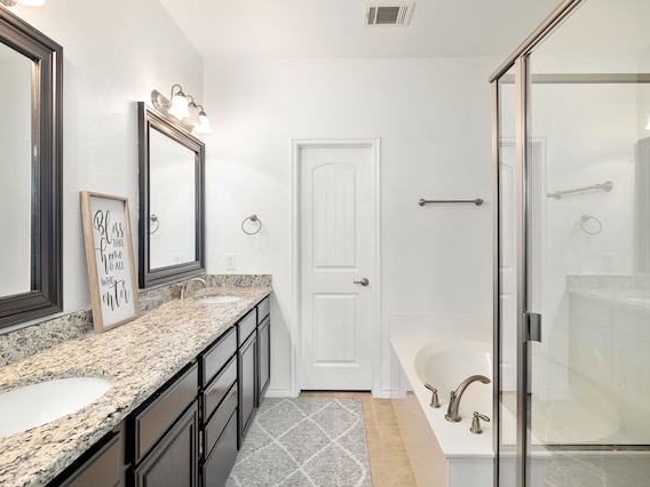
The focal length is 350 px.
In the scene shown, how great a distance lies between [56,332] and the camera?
134 cm

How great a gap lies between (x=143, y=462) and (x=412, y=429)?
1511mm

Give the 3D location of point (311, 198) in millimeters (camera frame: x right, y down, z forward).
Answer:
(-106, -372, 2874)

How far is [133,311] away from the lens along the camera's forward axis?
176cm

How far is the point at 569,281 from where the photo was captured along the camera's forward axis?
1.17m

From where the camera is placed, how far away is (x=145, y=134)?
77.6 inches

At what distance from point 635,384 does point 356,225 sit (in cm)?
208

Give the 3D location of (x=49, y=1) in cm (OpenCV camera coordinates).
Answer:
(-105, -92, 136)

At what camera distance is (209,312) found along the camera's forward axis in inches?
73.7

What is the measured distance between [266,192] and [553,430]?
231cm

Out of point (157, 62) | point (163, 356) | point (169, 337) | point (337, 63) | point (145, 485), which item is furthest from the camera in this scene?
point (337, 63)

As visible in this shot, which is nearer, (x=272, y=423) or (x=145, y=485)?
(x=145, y=485)

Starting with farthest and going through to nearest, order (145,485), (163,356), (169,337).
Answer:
(169,337) → (163,356) → (145,485)

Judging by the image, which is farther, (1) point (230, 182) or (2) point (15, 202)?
(1) point (230, 182)

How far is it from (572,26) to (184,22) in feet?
7.44

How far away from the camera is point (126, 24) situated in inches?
72.3

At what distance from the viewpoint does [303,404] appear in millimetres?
2679

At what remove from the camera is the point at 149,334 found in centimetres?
148

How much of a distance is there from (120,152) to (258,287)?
1.39m

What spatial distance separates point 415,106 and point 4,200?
257 centimetres

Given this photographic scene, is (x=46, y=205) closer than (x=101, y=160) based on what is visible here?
Yes

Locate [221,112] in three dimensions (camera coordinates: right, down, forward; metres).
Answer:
(-0.83, -1.05, 2.82)

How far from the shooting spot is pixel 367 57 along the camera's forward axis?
2744 mm
